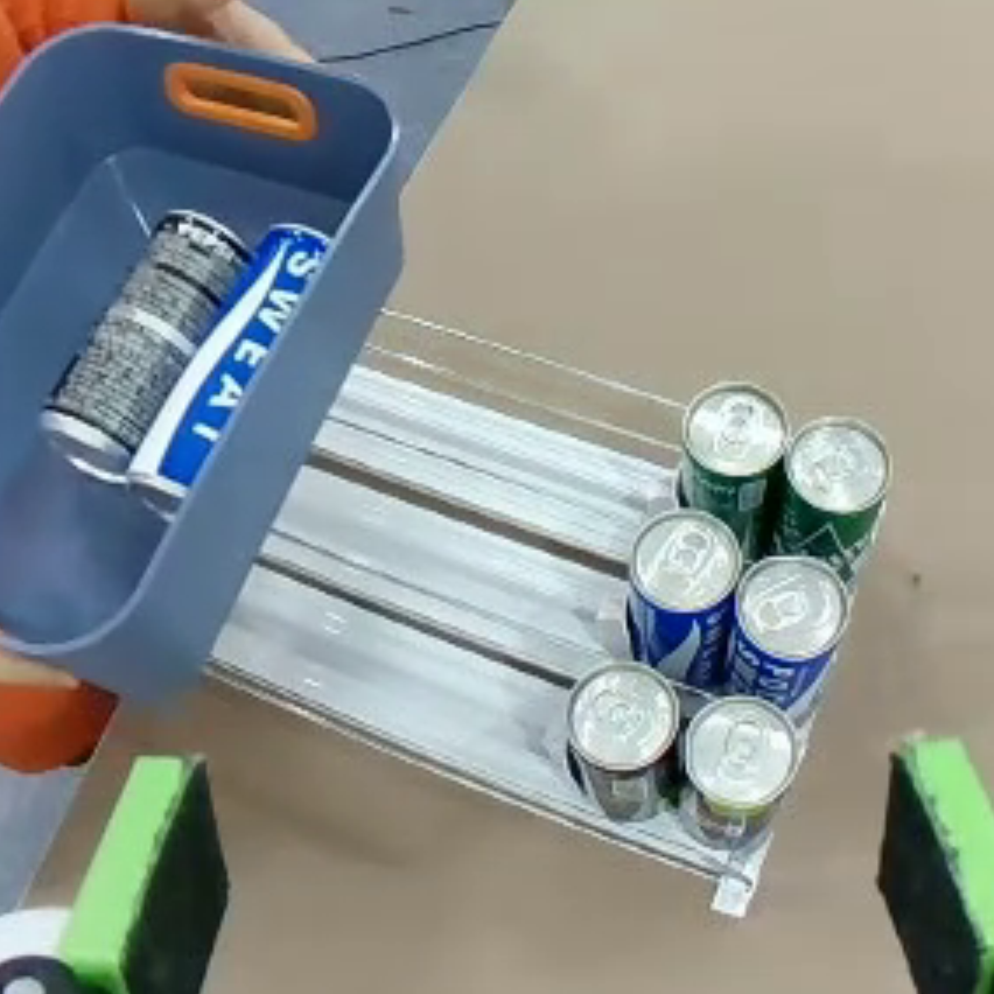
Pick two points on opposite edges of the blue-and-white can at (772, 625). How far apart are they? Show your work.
Actual size ≈ 4.8 cm
Edges: (738, 614), (837, 647)
Size in the image = √((837 - 738)² + (647 - 614)²) = 104 px
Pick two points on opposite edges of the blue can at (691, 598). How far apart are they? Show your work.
Actual size ≈ 4.8 cm
Edges: (630, 588), (734, 605)
Size in the image = √((734 - 630)² + (605 - 588)²) = 105 px
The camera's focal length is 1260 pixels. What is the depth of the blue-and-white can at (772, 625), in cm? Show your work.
Depth = focal length · actual size / size in the image = 1260 · 4.8 / 104 = 58.2 cm
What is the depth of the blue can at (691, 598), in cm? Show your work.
Depth = focal length · actual size / size in the image = 1260 · 4.8 / 105 = 57.6 cm
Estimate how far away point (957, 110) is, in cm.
89.5
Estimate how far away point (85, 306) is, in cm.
60.7
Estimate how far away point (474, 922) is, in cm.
62.2
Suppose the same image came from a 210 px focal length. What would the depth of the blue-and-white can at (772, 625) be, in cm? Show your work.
Depth = focal length · actual size / size in the image = 210 · 4.8 / 104 = 9.7 cm
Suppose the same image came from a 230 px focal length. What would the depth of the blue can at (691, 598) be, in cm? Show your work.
Depth = focal length · actual size / size in the image = 230 · 4.8 / 105 = 10.5 cm
